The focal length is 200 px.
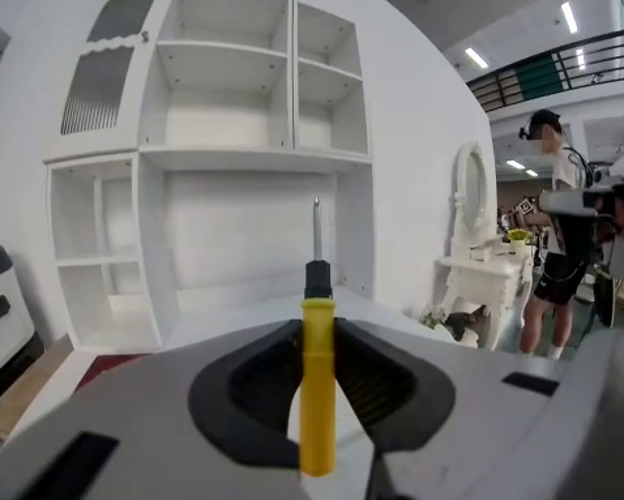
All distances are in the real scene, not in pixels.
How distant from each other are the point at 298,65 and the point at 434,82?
123.6cm

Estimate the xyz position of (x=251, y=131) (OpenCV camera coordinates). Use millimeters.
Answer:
(-234, -448, 649)

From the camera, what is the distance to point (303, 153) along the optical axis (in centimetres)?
51.5

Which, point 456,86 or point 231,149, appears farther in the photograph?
point 456,86

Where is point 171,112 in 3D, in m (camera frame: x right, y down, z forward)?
(-0.509, -0.477, 0.514)

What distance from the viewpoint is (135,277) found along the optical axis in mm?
614

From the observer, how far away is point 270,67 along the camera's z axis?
1.544 feet

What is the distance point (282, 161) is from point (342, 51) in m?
0.607

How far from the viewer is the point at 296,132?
49.8 cm

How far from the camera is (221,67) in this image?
0.436 m

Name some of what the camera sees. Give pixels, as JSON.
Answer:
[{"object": "screwdriver", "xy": [319, 390]}]

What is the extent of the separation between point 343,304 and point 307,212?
407 millimetres

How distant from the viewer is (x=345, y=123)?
686 millimetres

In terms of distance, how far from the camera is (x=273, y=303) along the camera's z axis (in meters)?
0.762

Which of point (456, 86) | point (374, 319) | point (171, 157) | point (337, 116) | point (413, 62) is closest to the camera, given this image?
point (171, 157)

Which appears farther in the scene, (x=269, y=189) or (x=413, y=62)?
(x=413, y=62)

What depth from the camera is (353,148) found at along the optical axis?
2.224ft

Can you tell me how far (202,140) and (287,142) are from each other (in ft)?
1.148
